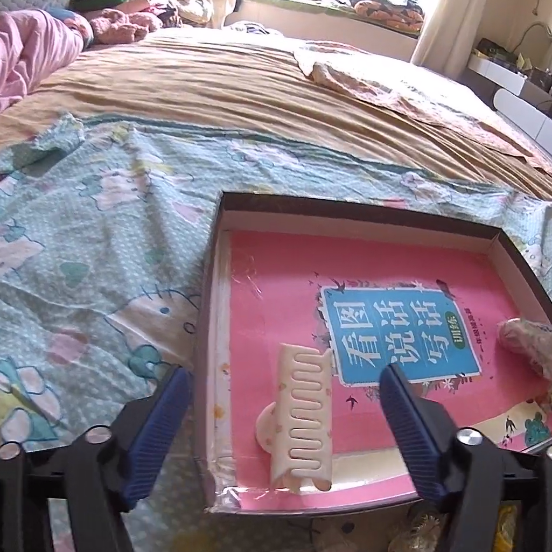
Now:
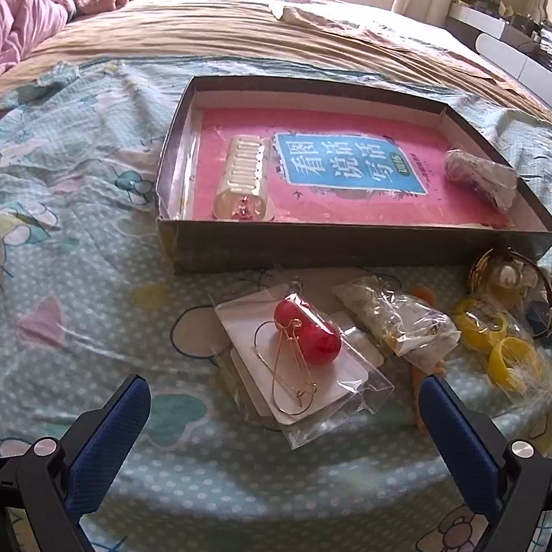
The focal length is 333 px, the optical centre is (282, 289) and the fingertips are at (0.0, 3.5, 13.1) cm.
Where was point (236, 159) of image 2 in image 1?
[293, 383]
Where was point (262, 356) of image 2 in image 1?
out of view
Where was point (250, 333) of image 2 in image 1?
out of view
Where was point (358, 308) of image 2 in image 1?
out of view
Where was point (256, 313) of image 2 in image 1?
out of view
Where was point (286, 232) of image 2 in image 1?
[350, 512]
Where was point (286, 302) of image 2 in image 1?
out of view
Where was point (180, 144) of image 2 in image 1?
[210, 317]
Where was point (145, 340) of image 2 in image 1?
out of view
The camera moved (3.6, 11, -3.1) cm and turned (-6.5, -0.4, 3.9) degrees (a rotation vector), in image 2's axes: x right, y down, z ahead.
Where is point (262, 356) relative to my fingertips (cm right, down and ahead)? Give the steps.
Match in image 1: out of view, so can't triangulate
Depth ≈ 13.3 cm
Right of the camera = (x - centre x) × depth / focal length = (262 - 282) × 13.3 / 333 = -0.8 cm
Down from the camera = (y - centre y) × depth / focal length = (356 - 289) × 13.3 / 333 = 2.7 cm
Offset = (right, down, depth) - fingertips = (-0.8, 2.7, 13.3) - (0.0, 3.5, 13.1) = (-0.8, -0.8, 0.2) cm
Between the fingers? yes
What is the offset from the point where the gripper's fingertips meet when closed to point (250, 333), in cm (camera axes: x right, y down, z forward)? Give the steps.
Match in image 1: out of view, so can't triangulate
Depth ≈ 14.1 cm
Right of the camera = (x - centre x) × depth / focal length = (250 - 282) × 14.1 / 333 = -1.4 cm
Down from the camera = (y - centre y) × depth / focal length = (333 - 289) × 14.1 / 333 = 1.9 cm
Offset = (right, down, depth) - fingertips = (-1.4, 1.9, 14.1) - (0.0, 3.5, 13.1) = (-1.4, -1.6, 1.0) cm
Between the fingers? maybe
